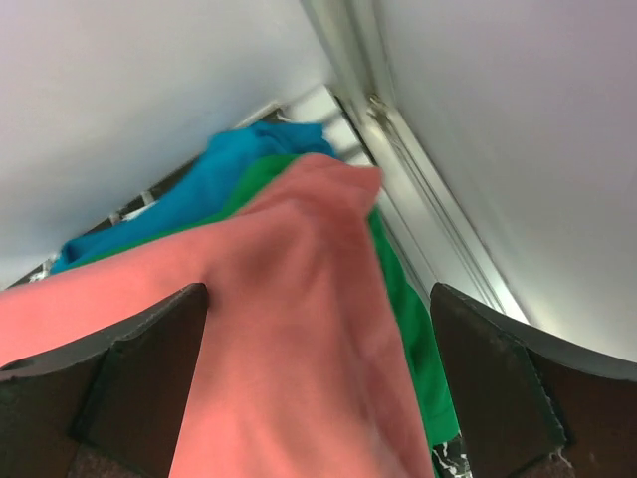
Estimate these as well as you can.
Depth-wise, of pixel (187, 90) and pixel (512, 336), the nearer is pixel (512, 336).
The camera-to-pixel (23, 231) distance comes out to 10 inches.
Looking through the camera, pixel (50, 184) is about 9 inches away.
